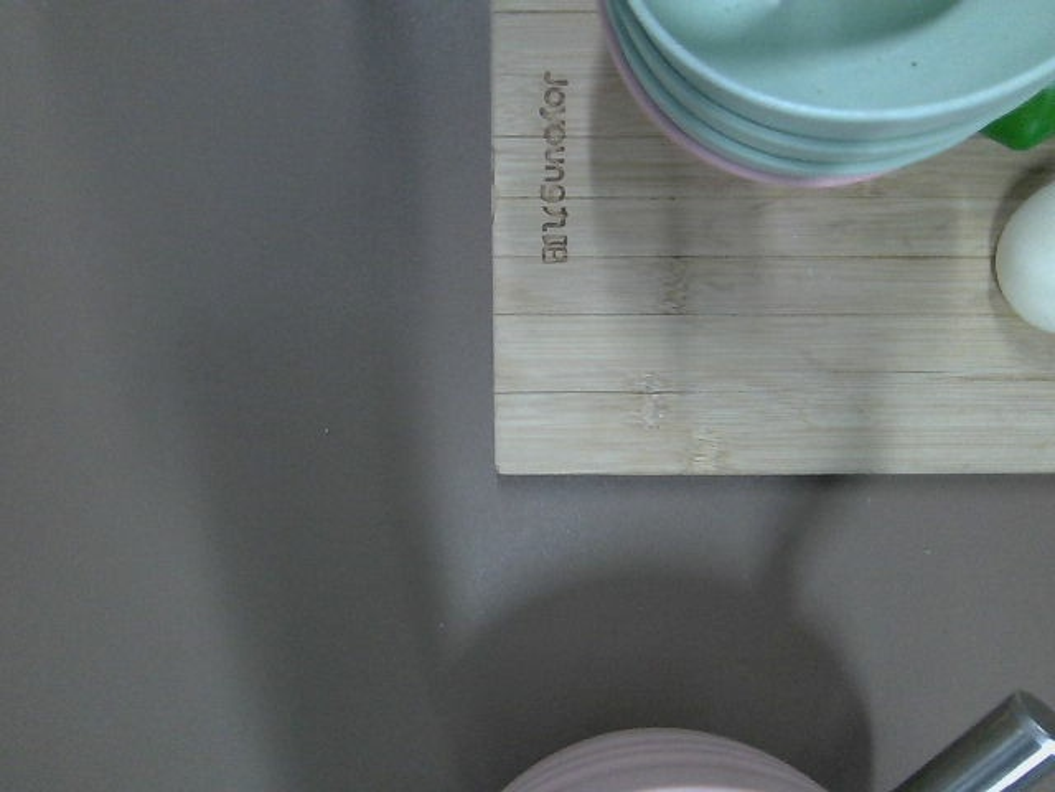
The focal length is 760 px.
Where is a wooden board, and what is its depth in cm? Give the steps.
Pixel: (727, 325)
Edges: (493, 236), (996, 236)
Size in pixels = 996 - 493 = 503 px
Real size: about 19.4 cm
Distance = focal length * real size / size in pixels = 760 * 19.4 / 503 = 29.3 cm
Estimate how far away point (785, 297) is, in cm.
29.6
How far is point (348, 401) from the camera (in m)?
0.314
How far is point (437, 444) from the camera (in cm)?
31.6
